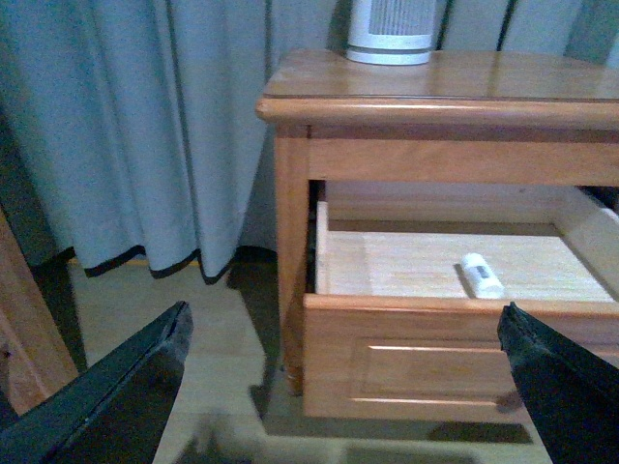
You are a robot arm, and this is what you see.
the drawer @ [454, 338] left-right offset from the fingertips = 106 mm to the right.
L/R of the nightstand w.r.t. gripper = Left.
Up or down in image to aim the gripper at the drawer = Down.
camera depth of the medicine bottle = 410 mm.
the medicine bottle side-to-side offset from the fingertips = 174 mm to the right.
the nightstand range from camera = 417 mm.
